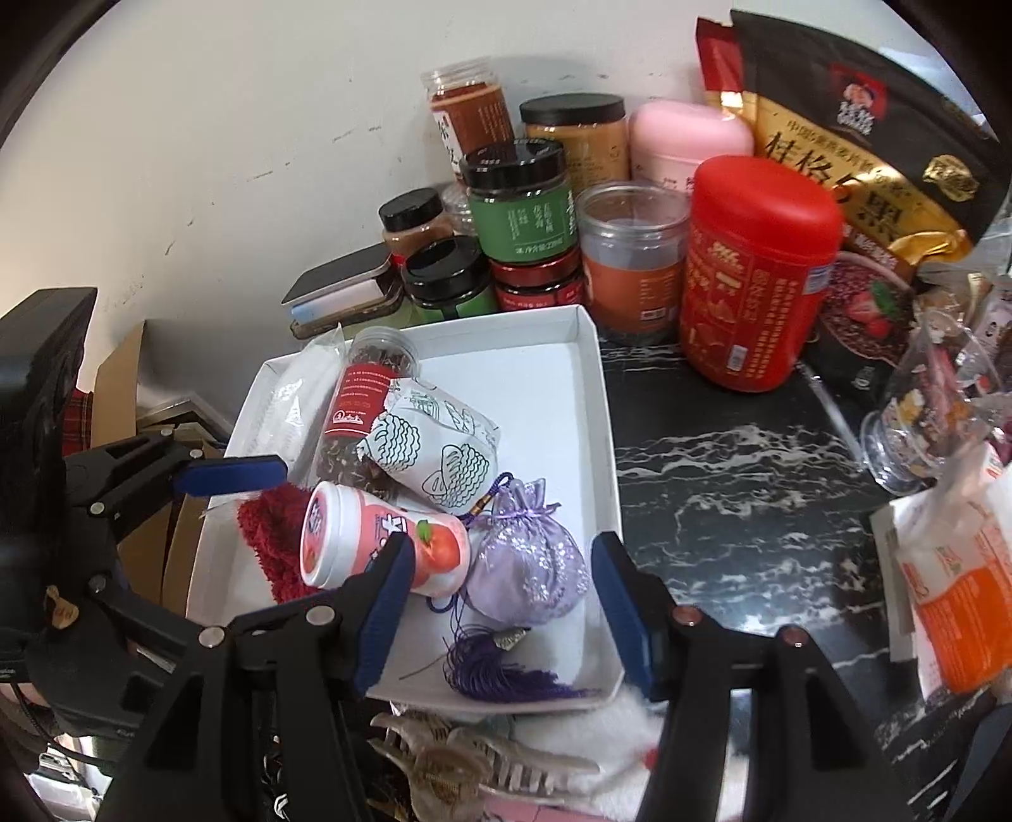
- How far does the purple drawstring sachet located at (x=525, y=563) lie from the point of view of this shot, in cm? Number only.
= 18.9
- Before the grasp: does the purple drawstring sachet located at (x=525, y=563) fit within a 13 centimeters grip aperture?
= yes
